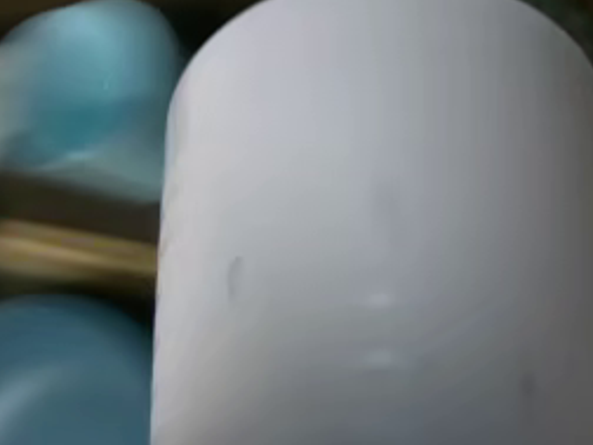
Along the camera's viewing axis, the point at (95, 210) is 44 cm out.
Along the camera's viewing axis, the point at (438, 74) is 9 cm out.
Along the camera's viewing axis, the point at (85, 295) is 42 cm out.
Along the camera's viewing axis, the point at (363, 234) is 8 cm out.
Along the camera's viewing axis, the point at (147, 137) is 36 cm out.
